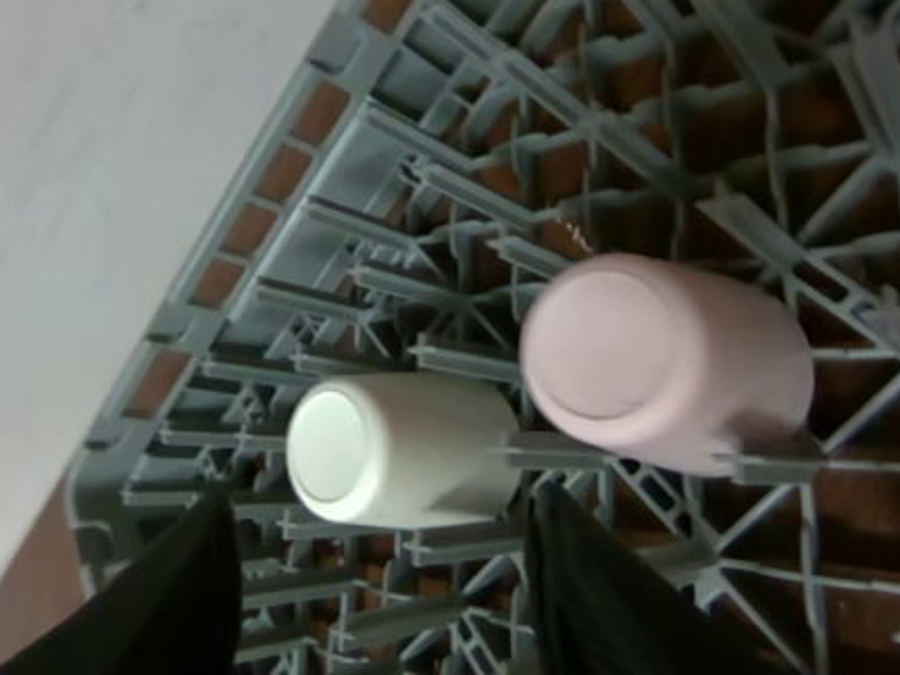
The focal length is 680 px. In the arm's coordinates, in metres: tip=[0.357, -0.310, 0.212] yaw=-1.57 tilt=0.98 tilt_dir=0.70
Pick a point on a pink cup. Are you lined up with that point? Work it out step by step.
Pink cup: at (665, 359)
Where the gripper would land if it went straight down: (779, 507)
Error right in the picture ≈ -0.001 m
Error up in the picture ≈ 0.042 m
Picture right, in the arm's axes = (cos(yaw), sin(yaw)) = (cos(-1.57), sin(-1.57)) = (0.001, -1.000)
Picture up, in the arm's axes = (-sin(yaw), cos(yaw)) = (1.000, 0.001)
Move = error right × picture right + error up × picture up = -0.001 × (0.001, -1.000) + 0.042 × (1.000, 0.001) = (0.042, 0.001) m
Target = tip + move = (0.357, -0.310) + (0.042, 0.001) = (0.399, -0.309) m
Distance to move = √(0.042² + 0.001²) = 0.042 m
Lined up (within 0.02 m)? 0.042 ≥ 0.02, so no
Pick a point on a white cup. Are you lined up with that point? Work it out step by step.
White cup: at (398, 467)
Where the gripper would land if it went straight down: (779, 507)
Error right in the picture ≈ -0.106 m
Error up in the picture ≈ 0.014 m
Picture right, in the arm's axes = (cos(yaw), sin(yaw)) = (cos(-1.57), sin(-1.57)) = (0.001, -1.000)
Picture up, in the arm's axes = (-sin(yaw), cos(yaw)) = (1.000, 0.001)
Move = error right × picture right + error up × picture up = -0.106 × (0.001, -1.000) + 0.014 × (1.000, 0.001) = (0.014, 0.106) m
Target = tip + move = (0.357, -0.310) + (0.014, 0.106) = (0.371, -0.204) m
Distance to move = √(0.014² + 0.106²) = 0.107 m
Lined up (within 0.02 m)? 0.107 ≥ 0.02, so no
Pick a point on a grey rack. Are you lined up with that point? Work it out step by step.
Grey rack: at (486, 17)
Where the gripper would land if it went straight down: (779, 507)
Error right in the picture ≈ -0.109 m
Error up in the picture ≈ 0.255 m
Picture right, in the arm's axes = (cos(yaw), sin(yaw)) = (cos(-1.57), sin(-1.57)) = (0.001, -1.000)
Picture up, in the arm's axes = (-sin(yaw), cos(yaw)) = (1.000, 0.001)
Move = error right × picture right + error up × picture up = -0.109 × (0.001, -1.000) + 0.255 × (1.000, 0.001) = (0.255, 0.109) m
Target = tip + move = (0.357, -0.310) + (0.255, 0.109) = (0.612, -0.201) m
Distance to move = √(0.255² + 0.109²) = 0.277 m
Lined up (within 0.02 m)? 0.277 ≥ 0.02, so no
